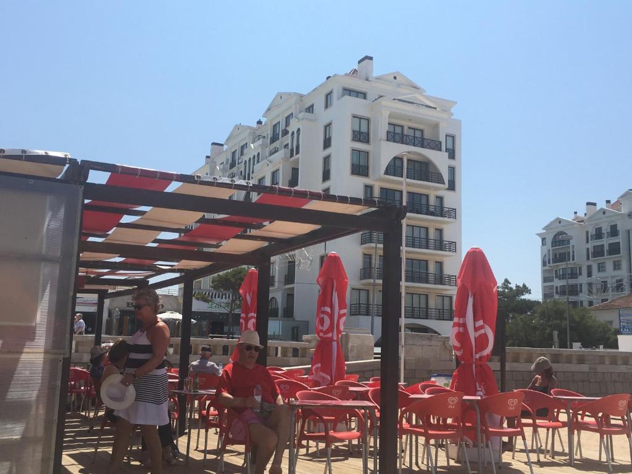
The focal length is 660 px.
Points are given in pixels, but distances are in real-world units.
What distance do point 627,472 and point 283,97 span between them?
5048cm

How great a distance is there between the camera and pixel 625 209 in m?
77.6

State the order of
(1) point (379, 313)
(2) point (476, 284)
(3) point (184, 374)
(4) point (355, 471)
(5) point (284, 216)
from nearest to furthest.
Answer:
1. (5) point (284, 216)
2. (4) point (355, 471)
3. (2) point (476, 284)
4. (3) point (184, 374)
5. (1) point (379, 313)

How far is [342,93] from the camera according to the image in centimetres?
4975

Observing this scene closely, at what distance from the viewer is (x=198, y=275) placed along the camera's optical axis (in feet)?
35.4

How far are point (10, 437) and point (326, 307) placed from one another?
6.65 meters

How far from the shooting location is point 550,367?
400 inches

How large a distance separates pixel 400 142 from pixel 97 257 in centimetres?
4114

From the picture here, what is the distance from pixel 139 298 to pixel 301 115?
46260 millimetres

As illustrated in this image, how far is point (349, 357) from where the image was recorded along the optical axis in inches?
632

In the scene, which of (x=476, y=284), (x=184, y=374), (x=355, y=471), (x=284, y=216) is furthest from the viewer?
(x=184, y=374)

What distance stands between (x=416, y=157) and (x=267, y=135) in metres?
14.4

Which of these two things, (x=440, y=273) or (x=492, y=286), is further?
(x=440, y=273)

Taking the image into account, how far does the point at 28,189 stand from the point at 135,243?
3877 mm

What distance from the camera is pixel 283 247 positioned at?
27.5 ft

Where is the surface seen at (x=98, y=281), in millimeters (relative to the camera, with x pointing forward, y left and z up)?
(12688, 4177, -859)

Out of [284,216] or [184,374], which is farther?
[184,374]

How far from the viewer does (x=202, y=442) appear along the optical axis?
9219 millimetres

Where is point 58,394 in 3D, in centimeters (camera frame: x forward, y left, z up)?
(485, 189, -115)

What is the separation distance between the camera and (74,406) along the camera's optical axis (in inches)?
498

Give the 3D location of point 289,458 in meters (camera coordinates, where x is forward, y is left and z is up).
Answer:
(5.98, 0.24, -2.00)

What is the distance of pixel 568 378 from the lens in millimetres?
18328

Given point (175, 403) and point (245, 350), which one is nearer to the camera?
point (245, 350)
